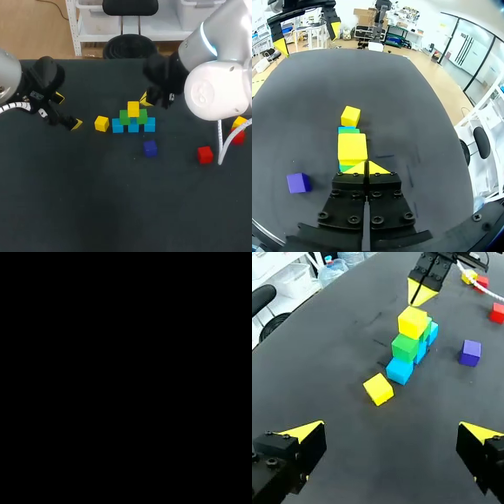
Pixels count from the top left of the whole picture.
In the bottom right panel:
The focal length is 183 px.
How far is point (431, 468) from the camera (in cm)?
20.4
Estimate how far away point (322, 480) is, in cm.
20.1
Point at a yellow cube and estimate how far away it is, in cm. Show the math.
Location: (378, 390)
Edges: (371, 377), (386, 400)
Size in the image = sqrt((386 - 371)**2 + (400 - 377)**2) = 27 px
True size ~ 4.0 cm
Distance from the camera = focal length * true size / size in the image = 183 * 4.0 / 27 = 27.1 cm
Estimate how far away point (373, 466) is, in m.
0.212
